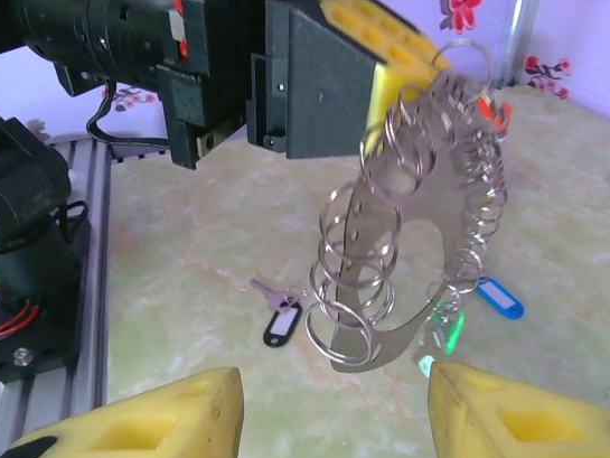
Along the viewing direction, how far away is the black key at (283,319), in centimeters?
36.9
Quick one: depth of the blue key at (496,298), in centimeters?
36.7
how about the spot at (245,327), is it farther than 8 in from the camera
yes
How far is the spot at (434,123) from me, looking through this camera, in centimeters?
13.4
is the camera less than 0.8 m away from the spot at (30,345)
yes
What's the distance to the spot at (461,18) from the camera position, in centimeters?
73.7
